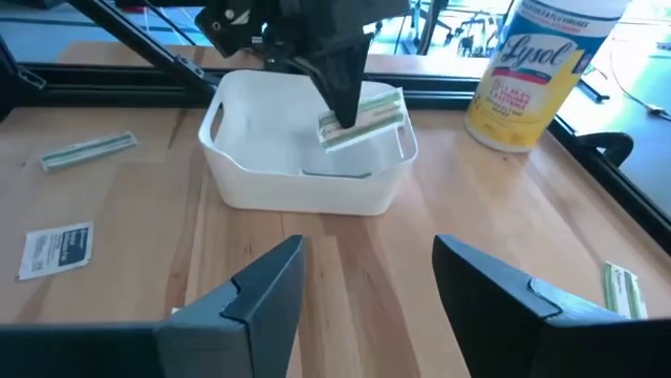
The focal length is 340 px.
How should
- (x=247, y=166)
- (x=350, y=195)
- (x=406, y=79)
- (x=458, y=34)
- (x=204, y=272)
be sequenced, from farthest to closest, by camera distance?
(x=458, y=34)
(x=406, y=79)
(x=247, y=166)
(x=350, y=195)
(x=204, y=272)

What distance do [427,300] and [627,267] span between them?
23.3cm

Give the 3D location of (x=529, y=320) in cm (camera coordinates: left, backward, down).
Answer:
(-3.3, -6.0, 2.3)

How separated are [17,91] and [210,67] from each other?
23.1cm

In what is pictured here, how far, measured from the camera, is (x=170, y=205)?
0.335m

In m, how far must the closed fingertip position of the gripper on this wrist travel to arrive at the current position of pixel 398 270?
0.219

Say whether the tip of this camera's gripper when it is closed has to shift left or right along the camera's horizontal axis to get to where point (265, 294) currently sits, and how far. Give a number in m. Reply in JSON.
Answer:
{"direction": "left", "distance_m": 0.026}

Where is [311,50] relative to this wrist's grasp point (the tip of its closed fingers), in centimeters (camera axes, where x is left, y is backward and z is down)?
(3.3, -13.6, -11.9)

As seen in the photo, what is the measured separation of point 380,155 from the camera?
420 mm

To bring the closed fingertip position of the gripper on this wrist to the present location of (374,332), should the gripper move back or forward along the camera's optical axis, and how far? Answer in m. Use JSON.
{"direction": "forward", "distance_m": 0.164}

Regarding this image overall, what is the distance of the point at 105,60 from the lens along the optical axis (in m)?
0.494

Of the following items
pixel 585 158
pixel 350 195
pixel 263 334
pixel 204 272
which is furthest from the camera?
pixel 585 158

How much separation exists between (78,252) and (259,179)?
0.166m

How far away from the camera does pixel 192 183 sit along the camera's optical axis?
358mm

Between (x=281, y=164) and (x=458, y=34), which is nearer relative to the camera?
(x=281, y=164)

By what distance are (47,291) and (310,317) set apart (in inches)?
8.13

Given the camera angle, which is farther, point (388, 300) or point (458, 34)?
point (458, 34)

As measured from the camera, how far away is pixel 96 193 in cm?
33.3

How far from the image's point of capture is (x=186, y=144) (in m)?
0.400

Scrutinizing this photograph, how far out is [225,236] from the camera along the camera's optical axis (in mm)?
318

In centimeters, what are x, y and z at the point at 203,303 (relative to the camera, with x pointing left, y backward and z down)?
(2.6, -6.4, 2.1)

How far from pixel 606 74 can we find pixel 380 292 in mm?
3956

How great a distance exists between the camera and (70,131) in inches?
15.30

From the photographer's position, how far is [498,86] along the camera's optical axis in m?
0.427

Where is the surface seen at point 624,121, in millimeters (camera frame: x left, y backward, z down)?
(-2143, -2552, -526)

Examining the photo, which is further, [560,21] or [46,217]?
[560,21]
